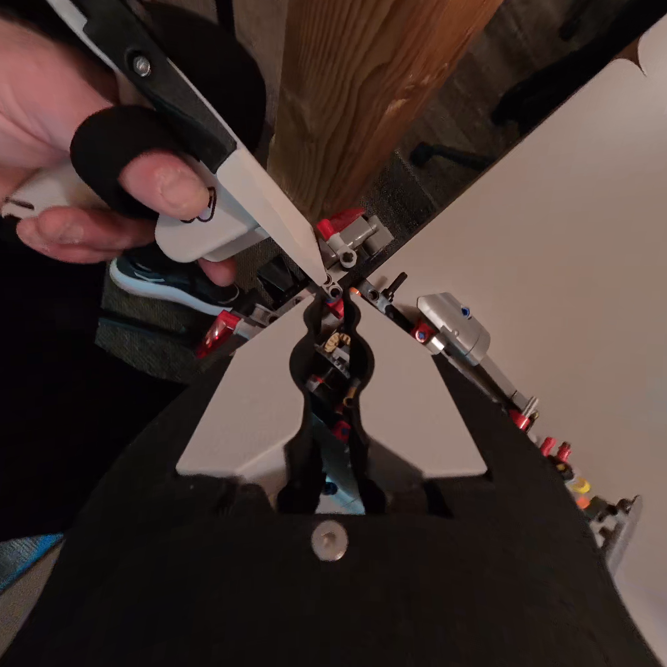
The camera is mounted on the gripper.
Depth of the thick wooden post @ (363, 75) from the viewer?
Roughly 34.8 centimetres
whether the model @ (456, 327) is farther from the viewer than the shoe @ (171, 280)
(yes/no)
No
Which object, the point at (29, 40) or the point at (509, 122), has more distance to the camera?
The point at (509, 122)
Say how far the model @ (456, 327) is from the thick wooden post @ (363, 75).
Roughly 35.0 centimetres
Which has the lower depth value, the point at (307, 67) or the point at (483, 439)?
The point at (483, 439)
